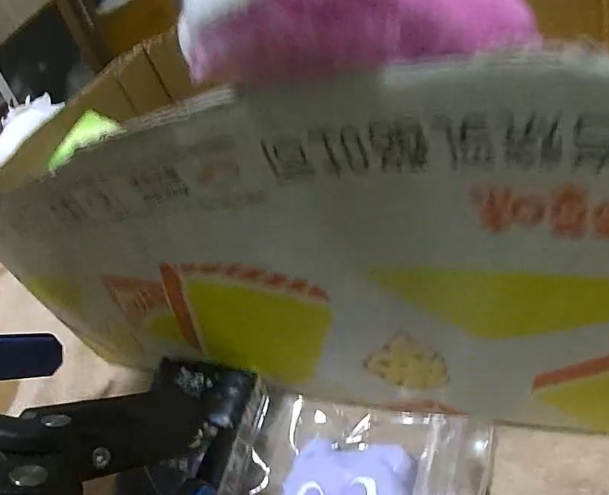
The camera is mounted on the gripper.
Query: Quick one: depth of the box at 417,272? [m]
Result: The box at 417,272 sits about 0.086 m away.
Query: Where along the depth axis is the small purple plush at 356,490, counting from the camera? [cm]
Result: The camera is 11.2 cm from the small purple plush at 356,490.
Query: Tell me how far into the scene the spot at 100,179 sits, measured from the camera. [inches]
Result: Roughly 3.9 in.
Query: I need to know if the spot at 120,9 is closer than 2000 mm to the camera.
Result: yes
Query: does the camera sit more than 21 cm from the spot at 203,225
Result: no
